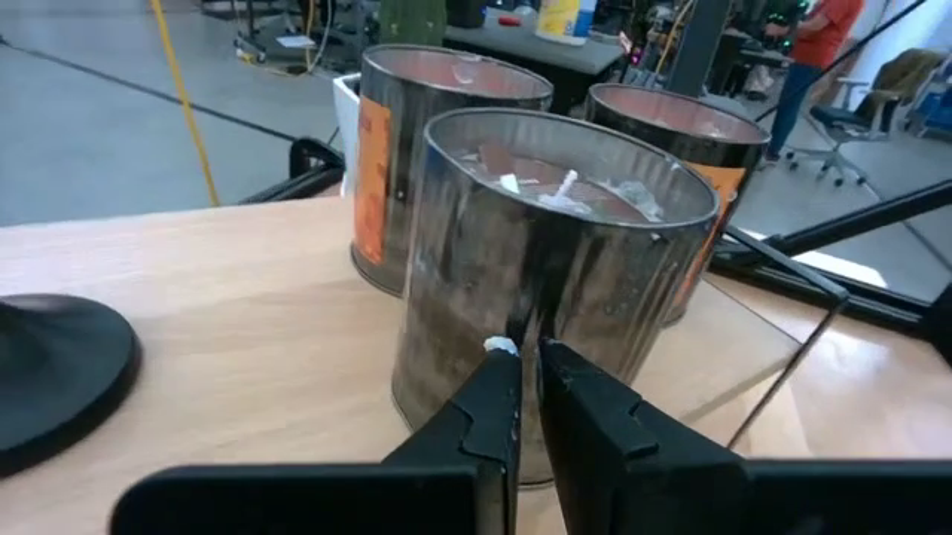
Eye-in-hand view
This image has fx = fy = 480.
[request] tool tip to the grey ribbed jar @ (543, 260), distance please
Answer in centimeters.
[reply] 2.4cm
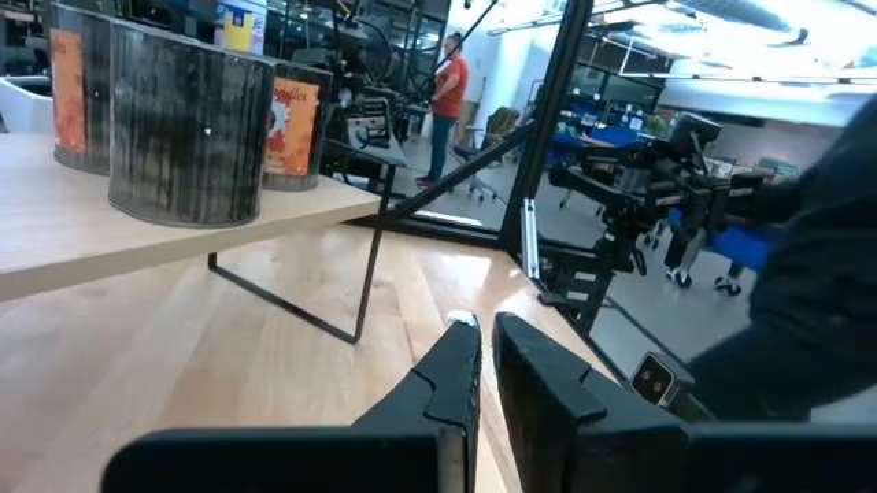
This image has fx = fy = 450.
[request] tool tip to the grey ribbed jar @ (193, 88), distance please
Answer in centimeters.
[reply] 18.0cm
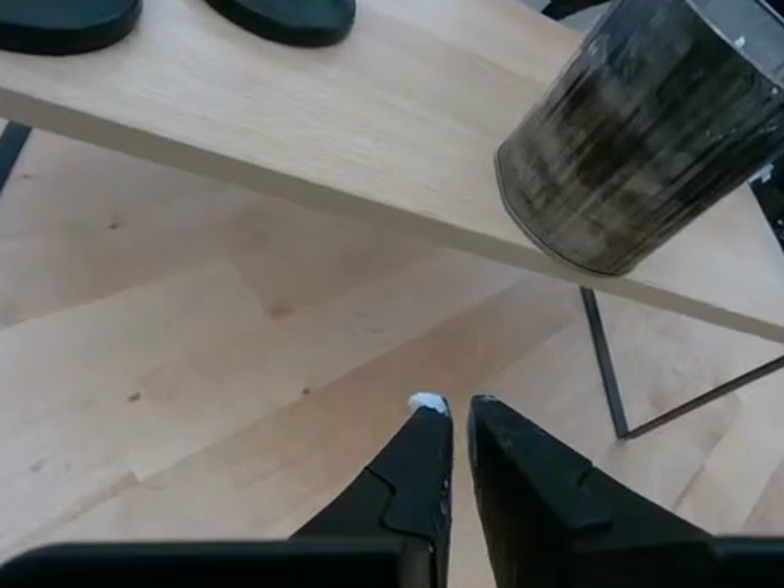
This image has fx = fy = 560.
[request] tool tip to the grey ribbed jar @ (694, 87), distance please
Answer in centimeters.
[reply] 12.7cm
